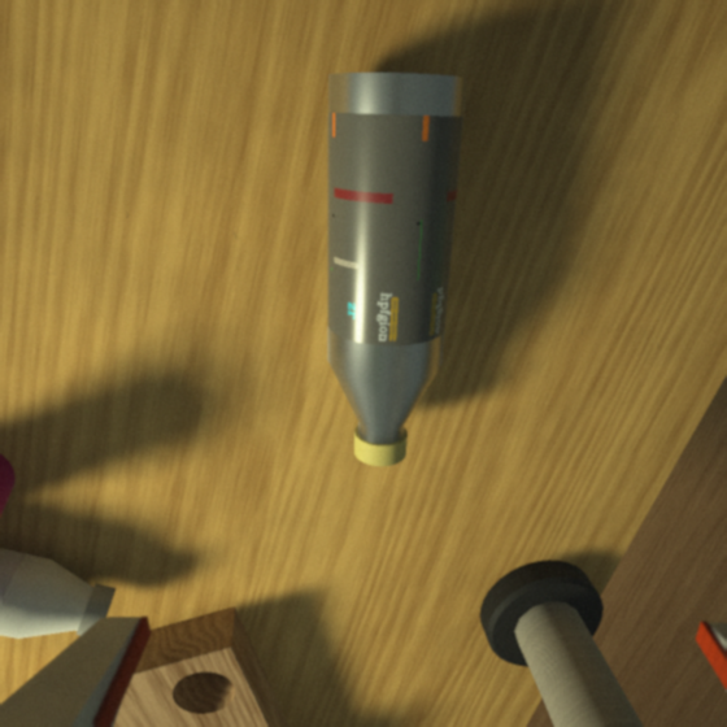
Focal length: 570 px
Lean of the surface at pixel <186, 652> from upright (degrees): 1
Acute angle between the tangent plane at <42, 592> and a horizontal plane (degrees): 59
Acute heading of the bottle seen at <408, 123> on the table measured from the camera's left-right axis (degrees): 88
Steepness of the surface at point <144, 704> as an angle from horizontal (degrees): 0
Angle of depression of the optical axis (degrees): 65
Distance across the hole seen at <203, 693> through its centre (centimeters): 4.1
